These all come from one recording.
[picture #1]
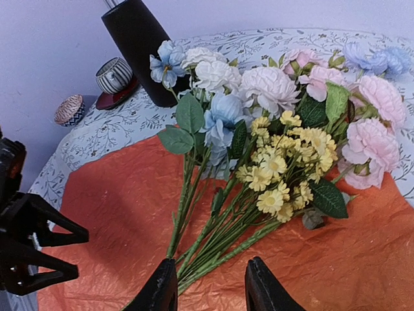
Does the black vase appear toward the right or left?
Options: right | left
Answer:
left
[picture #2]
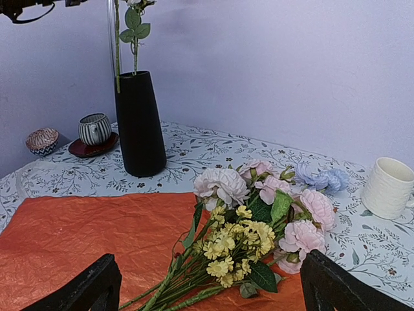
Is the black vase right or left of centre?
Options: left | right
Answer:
left
